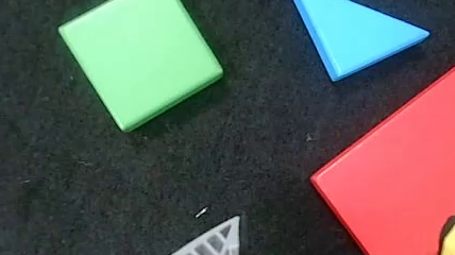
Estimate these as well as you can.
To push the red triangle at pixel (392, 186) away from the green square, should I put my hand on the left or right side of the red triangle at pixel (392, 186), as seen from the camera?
Left
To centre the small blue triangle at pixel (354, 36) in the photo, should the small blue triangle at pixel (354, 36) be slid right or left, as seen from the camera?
Left
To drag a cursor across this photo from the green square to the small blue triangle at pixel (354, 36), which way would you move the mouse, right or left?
Right
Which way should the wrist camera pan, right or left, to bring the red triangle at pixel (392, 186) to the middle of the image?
Right
